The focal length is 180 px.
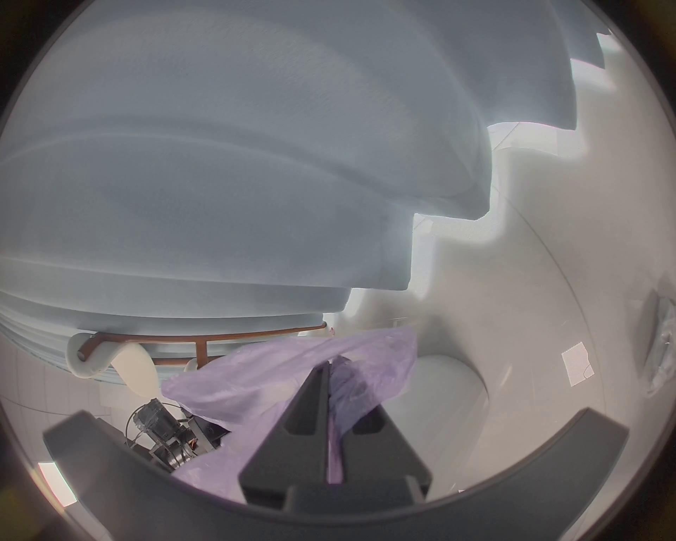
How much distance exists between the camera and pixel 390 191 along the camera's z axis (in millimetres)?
219

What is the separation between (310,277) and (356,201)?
0.110 m

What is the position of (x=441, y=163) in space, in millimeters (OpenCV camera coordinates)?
(90, -93, 130)

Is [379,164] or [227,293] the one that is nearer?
[379,164]

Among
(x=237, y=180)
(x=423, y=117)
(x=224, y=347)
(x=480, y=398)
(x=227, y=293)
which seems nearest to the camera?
(x=423, y=117)

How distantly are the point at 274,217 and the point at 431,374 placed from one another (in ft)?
0.914

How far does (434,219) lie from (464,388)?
0.281 m

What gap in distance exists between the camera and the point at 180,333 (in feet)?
1.127

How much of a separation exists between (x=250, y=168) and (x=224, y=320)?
15.13 inches

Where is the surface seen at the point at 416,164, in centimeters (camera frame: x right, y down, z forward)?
(7.1, -9.6, 14.2)

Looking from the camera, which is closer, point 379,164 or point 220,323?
point 379,164

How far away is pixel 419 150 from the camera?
121mm

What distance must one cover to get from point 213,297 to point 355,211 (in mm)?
282

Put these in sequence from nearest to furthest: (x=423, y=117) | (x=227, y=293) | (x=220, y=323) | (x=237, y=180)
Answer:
(x=423, y=117)
(x=237, y=180)
(x=227, y=293)
(x=220, y=323)

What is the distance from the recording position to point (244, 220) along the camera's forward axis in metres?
0.156

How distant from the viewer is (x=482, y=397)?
19.1cm

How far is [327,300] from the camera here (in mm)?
447

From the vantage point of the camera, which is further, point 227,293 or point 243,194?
point 227,293

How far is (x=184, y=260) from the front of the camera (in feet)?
0.429

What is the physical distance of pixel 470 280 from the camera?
0.250m

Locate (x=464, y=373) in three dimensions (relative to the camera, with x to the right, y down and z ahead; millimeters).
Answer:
(191, 153, 217)

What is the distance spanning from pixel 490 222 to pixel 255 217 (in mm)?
320

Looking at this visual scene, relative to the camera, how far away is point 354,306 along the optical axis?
495 millimetres
